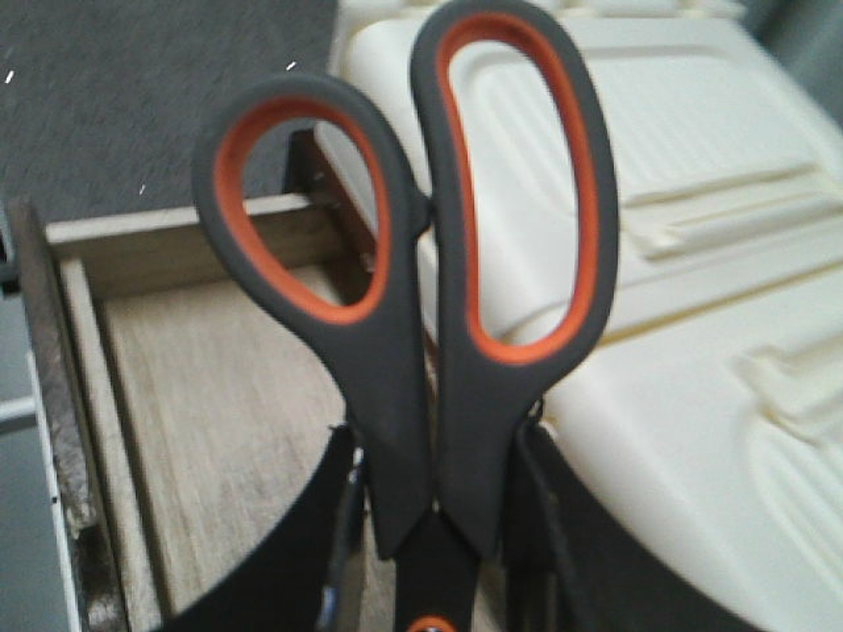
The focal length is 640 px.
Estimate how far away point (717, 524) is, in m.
0.163
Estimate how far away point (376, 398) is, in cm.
9.8
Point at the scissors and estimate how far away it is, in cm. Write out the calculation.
Pixel: (437, 470)
Edges: (320, 357), (616, 201)
Apparent size = sqrt((616 - 320)^2 + (357 - 201)^2) = 335 px
Real size: about 5.2 cm
Distance from the camera = focal length * real size / apparent size = 640 * 5.2 / 335 = 9.9 cm
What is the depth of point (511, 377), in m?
0.097
